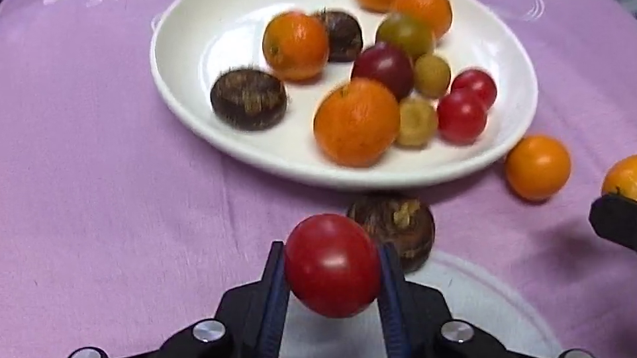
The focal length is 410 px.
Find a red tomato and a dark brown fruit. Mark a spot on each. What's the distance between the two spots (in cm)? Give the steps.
Red tomato: at (333, 273), depth ≈ 10.5 cm
Dark brown fruit: at (400, 226), depth ≈ 17.9 cm
Gap in the image plane ≈ 3.1 cm
Depth gap = 17.9 - 10.5 = 7.4 cm
Total distance = sqrt(gap in the image plane^2 + depth gap^2) = sqrt(3.1^2 + 7.4^2) = 8.0 cm
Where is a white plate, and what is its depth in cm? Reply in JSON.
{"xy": [205, 31], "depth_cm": 27.8}
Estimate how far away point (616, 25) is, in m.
0.376
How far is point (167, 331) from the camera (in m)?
0.156
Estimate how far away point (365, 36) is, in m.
0.304
